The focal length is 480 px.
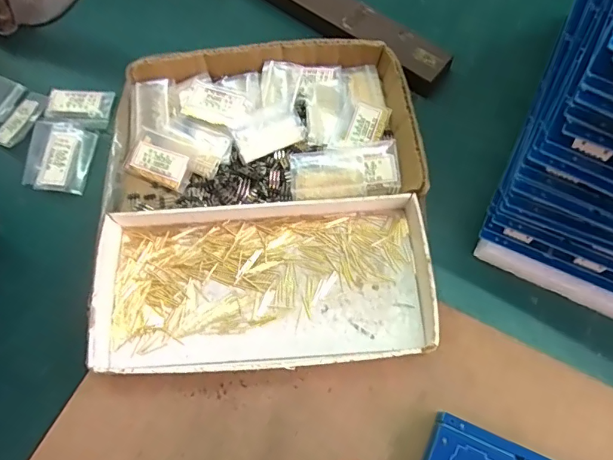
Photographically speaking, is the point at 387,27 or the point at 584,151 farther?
the point at 387,27

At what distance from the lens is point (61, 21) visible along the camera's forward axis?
0.387m

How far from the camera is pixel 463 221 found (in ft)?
0.993

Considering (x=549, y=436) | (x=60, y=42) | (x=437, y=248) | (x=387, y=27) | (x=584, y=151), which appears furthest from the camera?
(x=60, y=42)

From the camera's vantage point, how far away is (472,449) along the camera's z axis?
0.777 ft

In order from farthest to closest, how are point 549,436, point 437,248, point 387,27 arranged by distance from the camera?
point 387,27 → point 437,248 → point 549,436

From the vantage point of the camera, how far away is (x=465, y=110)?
33.3cm

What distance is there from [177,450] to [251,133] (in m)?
0.192

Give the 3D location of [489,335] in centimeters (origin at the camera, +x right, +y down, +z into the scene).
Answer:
(10.6, 6.1, 27.5)

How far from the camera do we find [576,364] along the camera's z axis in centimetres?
26.8

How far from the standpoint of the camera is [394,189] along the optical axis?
302mm

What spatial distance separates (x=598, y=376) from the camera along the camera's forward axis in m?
0.266

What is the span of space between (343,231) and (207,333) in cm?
10.2

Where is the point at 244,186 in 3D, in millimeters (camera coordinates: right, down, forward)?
(-39, -27, 302)

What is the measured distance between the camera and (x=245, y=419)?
264mm

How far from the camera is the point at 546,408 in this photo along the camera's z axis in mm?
260

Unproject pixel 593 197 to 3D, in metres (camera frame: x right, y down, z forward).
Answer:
(0.138, -0.016, 0.229)

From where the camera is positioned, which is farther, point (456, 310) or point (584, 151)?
point (456, 310)

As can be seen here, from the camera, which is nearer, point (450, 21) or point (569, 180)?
point (569, 180)

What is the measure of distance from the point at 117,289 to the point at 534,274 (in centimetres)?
24.7

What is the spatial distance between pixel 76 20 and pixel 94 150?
14.1cm

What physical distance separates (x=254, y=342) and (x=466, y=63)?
0.809 ft

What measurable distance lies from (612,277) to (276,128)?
0.219 meters
